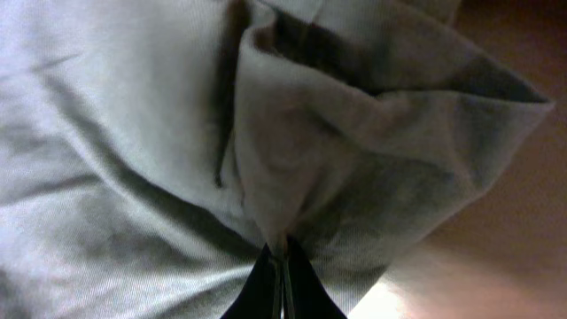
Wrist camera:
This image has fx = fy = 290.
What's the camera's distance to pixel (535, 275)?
Depth: 3.3 inches.

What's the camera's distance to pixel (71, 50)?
Depth: 4.6 inches.

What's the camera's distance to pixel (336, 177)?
Depth: 3.9 inches.

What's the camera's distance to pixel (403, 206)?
Depth: 3.6 inches.

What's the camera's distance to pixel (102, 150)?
Depth: 4.7 inches.

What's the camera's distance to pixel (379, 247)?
Depth: 3.7 inches.

